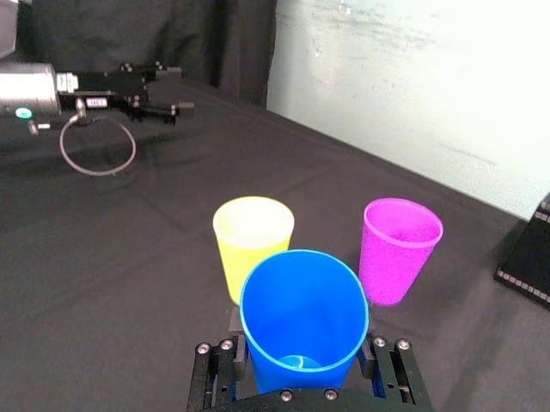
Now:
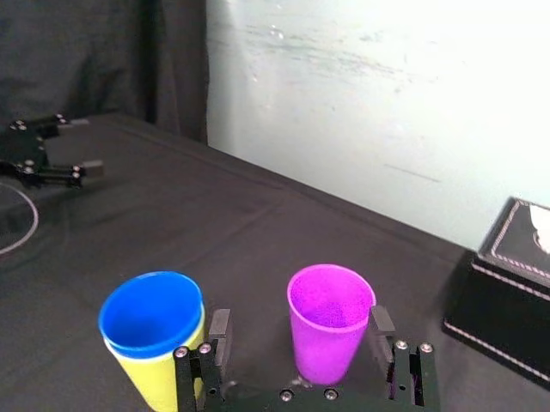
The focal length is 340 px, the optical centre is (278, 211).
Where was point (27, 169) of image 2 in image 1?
[135, 103]
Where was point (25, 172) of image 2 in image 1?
[133, 105]
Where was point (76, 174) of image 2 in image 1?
[173, 112]
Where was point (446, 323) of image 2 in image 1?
[499, 271]
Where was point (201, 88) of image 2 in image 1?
[265, 59]
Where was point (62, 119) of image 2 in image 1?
[159, 66]
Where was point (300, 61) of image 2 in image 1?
[365, 37]
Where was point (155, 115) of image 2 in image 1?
[219, 81]
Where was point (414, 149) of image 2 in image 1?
[472, 130]
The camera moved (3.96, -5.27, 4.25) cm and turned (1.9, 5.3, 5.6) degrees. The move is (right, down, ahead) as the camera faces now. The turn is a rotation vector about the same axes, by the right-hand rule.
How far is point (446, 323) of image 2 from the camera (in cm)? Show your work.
Same point in image 1: (499, 271)
Lens distortion: small
Without the rotation = (499, 271) rotated by (-1.9, -5.3, -5.6) degrees = (463, 260)
Shift in y = 260 − 323 = -63 px
Pixels from centre = 260 − 211 = 49 px
Depth = (focal length × move down − pixels from centre × move ahead) ÷ shift = (340 × (-5.27) − 49 × 4.25) ÷ (-63) = (-1791.8 − 208.25) ÷ (-63) = -2000.05 ÷ (-63) = 31.7 cm
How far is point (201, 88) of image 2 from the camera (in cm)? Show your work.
Same point in image 1: (265, 59)
Lens distortion: small
Without the rotation = (265, 59) rotated by (-1.9, -5.3, -5.6) degrees = (220, 74)
Shift in x = 220 − 201 = 19 px
Pixels from centre = 220 − 278 = -58 px
Depth = (focal length × move right − pixels from centre × move ahead) ÷ shift = (340 × 3.96 − (-58) × 4.25) ÷ 19 = (1346.4 − (-246.5)) ÷ 19 = 1592.9 ÷ 19 = 83.8 cm
